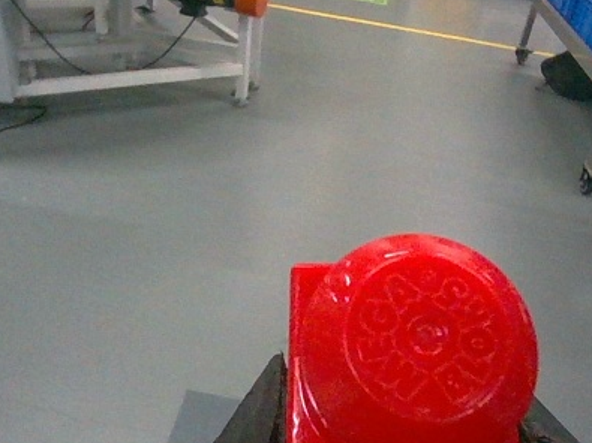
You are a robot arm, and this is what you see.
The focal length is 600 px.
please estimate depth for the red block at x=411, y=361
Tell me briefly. Somewhere near 6.9 cm.
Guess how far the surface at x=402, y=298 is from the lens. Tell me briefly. Approximately 7.4 cm.
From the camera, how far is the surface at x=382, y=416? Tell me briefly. Close to 6.8 cm.
